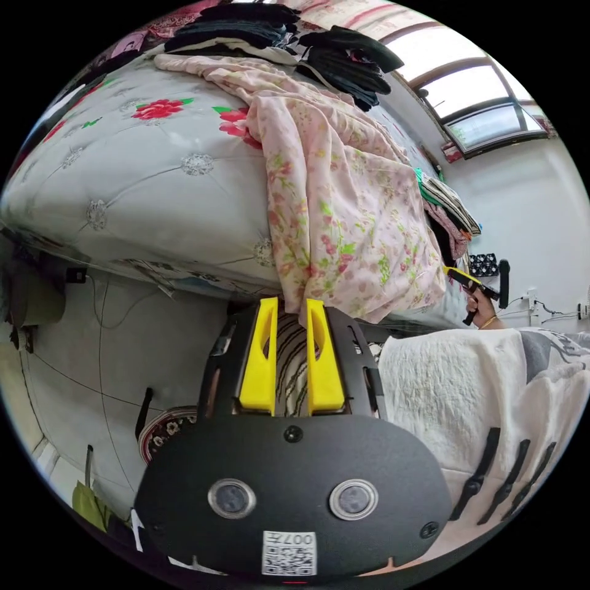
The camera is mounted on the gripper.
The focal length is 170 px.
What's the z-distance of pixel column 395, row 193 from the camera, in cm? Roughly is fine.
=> 33 centimeters
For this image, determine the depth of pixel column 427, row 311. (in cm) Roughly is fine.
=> 41 centimeters
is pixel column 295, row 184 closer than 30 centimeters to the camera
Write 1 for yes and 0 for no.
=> 1
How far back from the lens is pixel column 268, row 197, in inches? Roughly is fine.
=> 7 inches
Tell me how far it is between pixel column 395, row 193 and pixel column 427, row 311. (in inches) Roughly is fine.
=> 13 inches
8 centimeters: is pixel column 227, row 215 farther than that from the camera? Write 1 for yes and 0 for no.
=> 1
